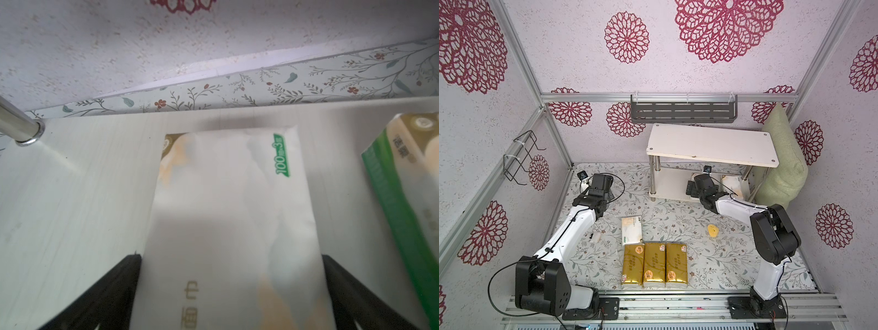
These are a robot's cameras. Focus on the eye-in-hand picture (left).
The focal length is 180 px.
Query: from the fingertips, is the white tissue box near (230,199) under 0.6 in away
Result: No.
